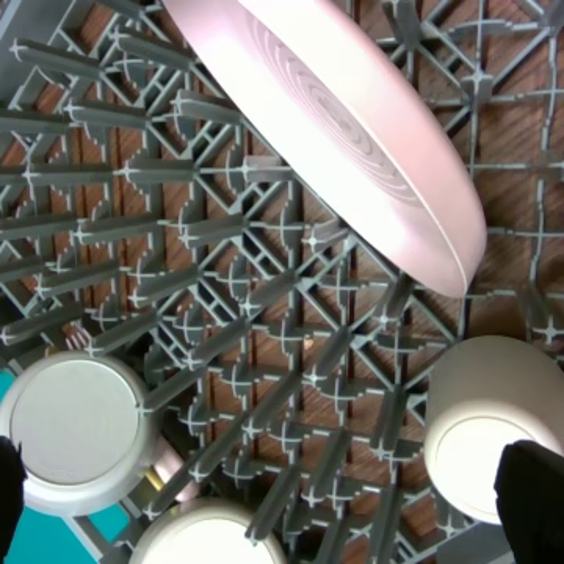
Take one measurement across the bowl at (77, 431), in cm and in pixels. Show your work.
Actual size ~ 10.7 cm
Edge pixels: (45, 359), (113, 504)
Size in pixels = sqrt((113 - 45)**2 + (504 - 359)**2) = 160 px
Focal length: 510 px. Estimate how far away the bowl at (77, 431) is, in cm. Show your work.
Distance = focal length * actual size / size in pixels = 510 * 10.7 / 160 = 34.1 cm
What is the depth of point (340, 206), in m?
0.306
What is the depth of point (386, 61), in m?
0.139
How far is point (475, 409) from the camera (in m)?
0.225
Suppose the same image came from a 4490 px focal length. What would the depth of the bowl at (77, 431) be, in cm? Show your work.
Distance = focal length * actual size / size in pixels = 4490 * 10.7 / 160 = 300.3 cm
